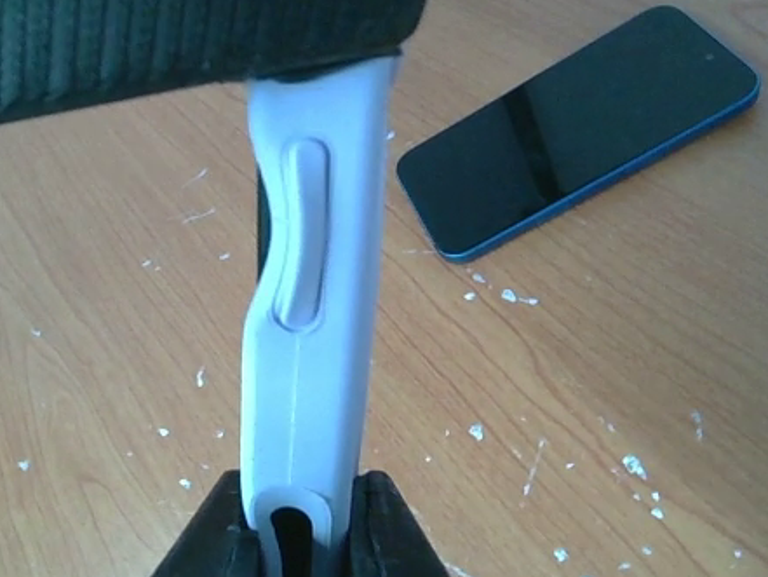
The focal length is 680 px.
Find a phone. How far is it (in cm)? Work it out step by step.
Pixel: (634, 95)
Edges: (422, 219), (721, 44)
Size in pixels = sqrt((721 - 422)^2 + (219 - 44)^2) = 346 px
Real size ≈ 14.5 cm
Distance = focal length * real size / size in pixels = 680 * 14.5 / 346 = 28.5 cm
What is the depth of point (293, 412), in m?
0.071
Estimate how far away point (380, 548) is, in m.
0.070
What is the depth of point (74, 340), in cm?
39.3
